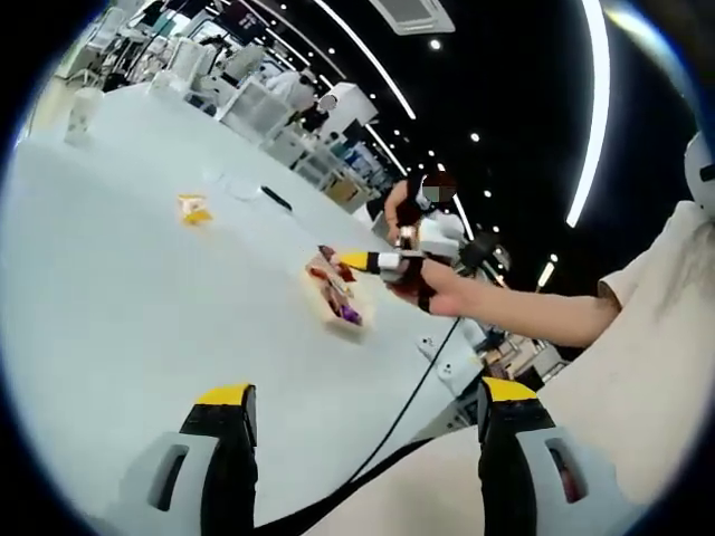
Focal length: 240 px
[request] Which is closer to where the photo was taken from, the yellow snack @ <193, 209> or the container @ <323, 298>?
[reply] The yellow snack
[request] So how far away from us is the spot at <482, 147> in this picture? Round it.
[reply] About 3.3 m
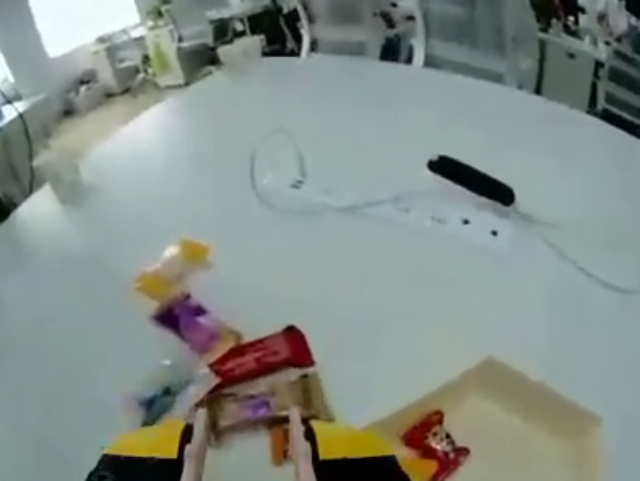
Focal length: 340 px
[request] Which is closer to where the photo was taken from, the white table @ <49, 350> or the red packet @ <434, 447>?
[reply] The red packet
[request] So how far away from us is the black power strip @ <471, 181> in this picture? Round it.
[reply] About 0.4 m
